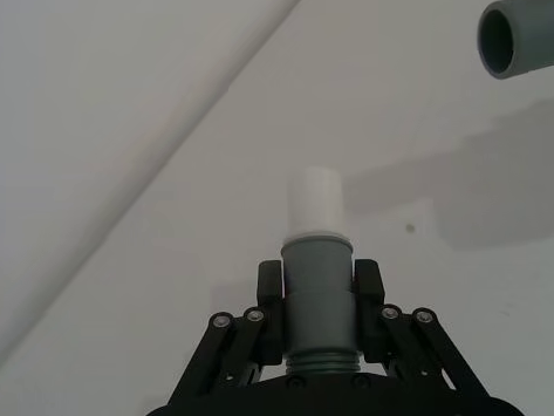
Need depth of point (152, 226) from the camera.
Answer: Looks like 8.2 inches.
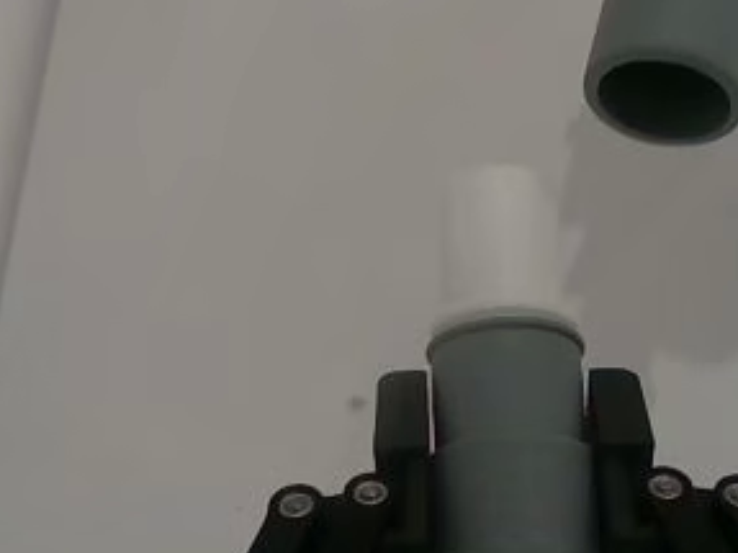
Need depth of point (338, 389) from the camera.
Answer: Looks like 11.1 inches.
